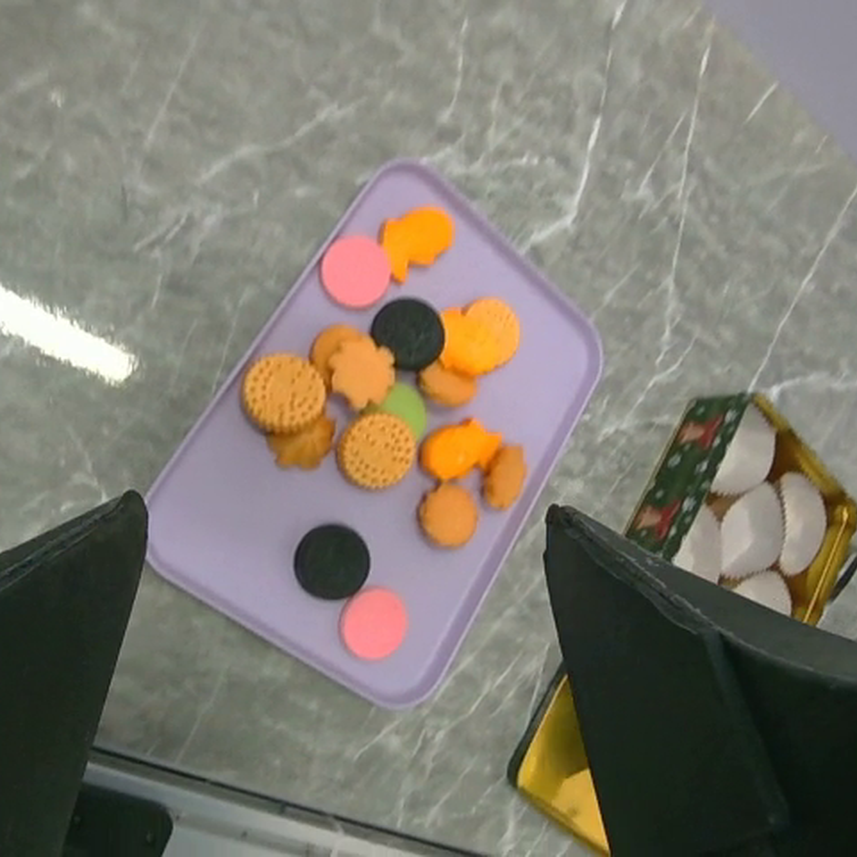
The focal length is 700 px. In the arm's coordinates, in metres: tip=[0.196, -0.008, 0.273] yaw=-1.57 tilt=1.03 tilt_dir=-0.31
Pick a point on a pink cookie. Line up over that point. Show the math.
Pink cookie: pixel (356, 263)
Spot straight below the gripper: (145, 494)
Error right in the image ≈ 0.120 m
Error up in the image ≈ 0.144 m
Image right, in the arm's axes = (cos(yaw), sin(yaw)) = (cos(-1.57), sin(-1.57)) = (0.001, -1.000)
Image up, in the arm's axes = (-sin(yaw), cos(yaw)) = (1.000, 0.001)
Move = error right × image right + error up × image up = 0.120 × (0.001, -1.000) + 0.144 × (1.000, 0.001) = (0.144, -0.120) m
New position = tip + move = (0.196, -0.008) + (0.144, -0.120) = (0.340, -0.128) m
Length of the move = √(0.144² + (-0.120)²) = 0.187 m
Lined up before moving (within 0.02 m)? 0.187 ≥ 0.02, so no
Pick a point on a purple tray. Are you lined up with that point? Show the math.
Purple tray: pixel (232, 516)
Spot straight below the gripper: (145, 494)
Error right in the image ≈ 0.050 m
Error up in the image ≈ -0.013 m
Image right, in the arm's axes = (cos(yaw), sin(yaw)) = (cos(-1.57), sin(-1.57)) = (0.001, -1.000)
Image up, in the arm's axes = (-sin(yaw), cos(yaw)) = (1.000, 0.001)
Move = error right × image right + error up × image up = 0.050 × (0.001, -1.000) + (-0.013) × (1.000, 0.001) = (-0.013, -0.050) m
New position = tip + move = (0.196, -0.008) + (-0.013, -0.050) = (0.183, -0.058) m
Length of the move = √((-0.013)² + (-0.050)²) = 0.052 m
Lined up (within 0.02 m)? 0.052 ≥ 0.02, so no
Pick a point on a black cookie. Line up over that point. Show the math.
Black cookie: pixel (406, 325)
Spot straight below the gripper: (145, 494)
Error right in the image ≈ 0.151 m
Error up in the image ≈ 0.106 m
Image right, in the arm's axes = (cos(yaw), sin(yaw)) = (cos(-1.57), sin(-1.57)) = (0.001, -1.000)
Image up, in the arm's axes = (-sin(yaw), cos(yaw)) = (1.000, 0.001)
Move = error right × image right + error up × image up = 0.151 × (0.001, -1.000) + 0.106 × (1.000, 0.001) = (0.106, -0.151) m
New position = tip + move = (0.196, -0.008) + (0.106, -0.151) = (0.302, -0.159) m
Length of the move = √(0.106² + (-0.151)²) = 0.184 m
Lined up before moving (within 0.02 m)? 0.184 ≥ 0.02, so no
